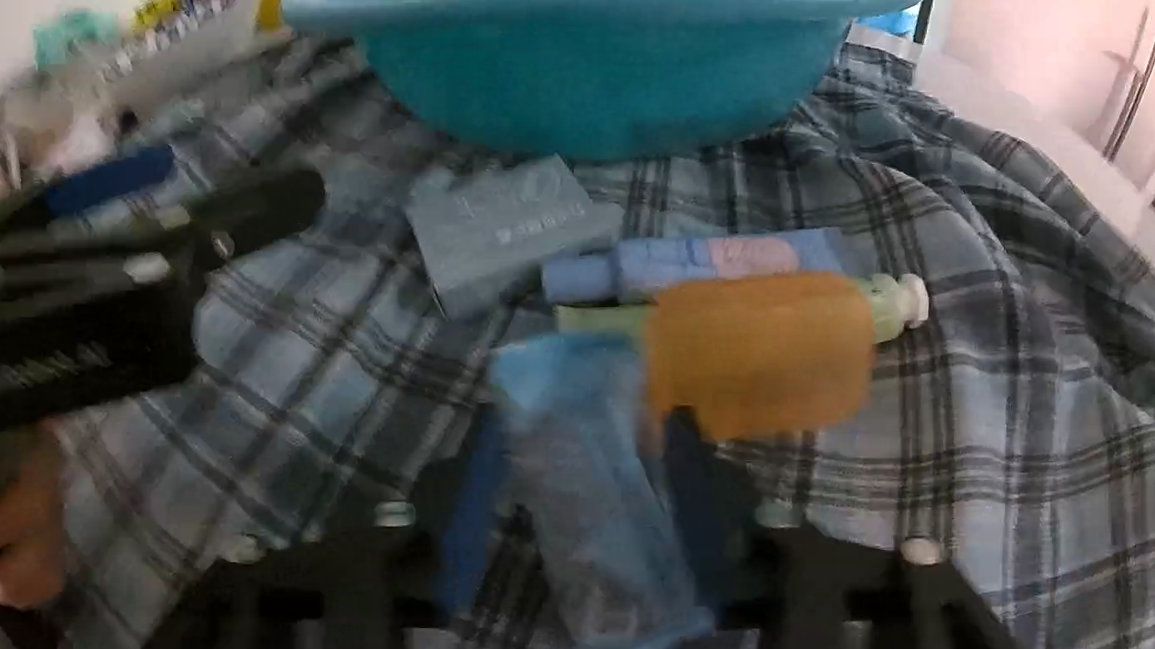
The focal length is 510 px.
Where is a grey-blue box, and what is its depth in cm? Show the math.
Position in the image: (504, 230)
Edge pixels: (423, 261), (596, 203)
Apparent size = sqrt((596 - 423)^2 + (261 - 203)^2) = 182 px
Actual size ≈ 6.2 cm
Depth = focal length * actual size / apparent size = 510 * 6.2 / 182 = 17.4 cm
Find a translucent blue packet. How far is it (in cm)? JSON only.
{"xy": [603, 547], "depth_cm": 9.8}
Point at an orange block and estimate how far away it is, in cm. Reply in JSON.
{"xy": [761, 347], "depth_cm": 11.6}
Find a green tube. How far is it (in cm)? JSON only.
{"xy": [896, 304], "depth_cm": 13.4}
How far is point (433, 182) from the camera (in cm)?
21.7
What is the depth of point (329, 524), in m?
0.124
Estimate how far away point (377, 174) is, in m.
0.236
